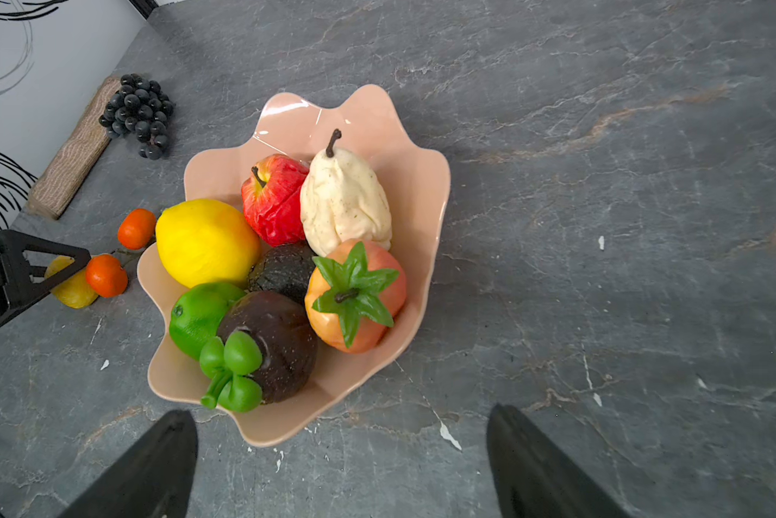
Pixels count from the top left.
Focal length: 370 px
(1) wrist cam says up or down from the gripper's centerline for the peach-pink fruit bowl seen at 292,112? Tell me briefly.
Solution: Up, toward the peach-pink fruit bowl seen at 292,112.
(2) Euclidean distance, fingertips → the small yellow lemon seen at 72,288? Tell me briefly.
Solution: About 403 mm straight-line.
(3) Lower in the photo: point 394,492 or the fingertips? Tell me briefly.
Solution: In the photo, point 394,492 appears lower than the fingertips.
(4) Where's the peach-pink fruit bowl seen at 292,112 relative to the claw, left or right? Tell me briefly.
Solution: left
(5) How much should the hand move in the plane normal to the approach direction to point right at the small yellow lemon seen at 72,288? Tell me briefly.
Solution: Move the gripper 277 mm left and 149 mm down.
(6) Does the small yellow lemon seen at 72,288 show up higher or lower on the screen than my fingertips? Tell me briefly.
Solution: The small yellow lemon seen at 72,288 is higher in the picture.
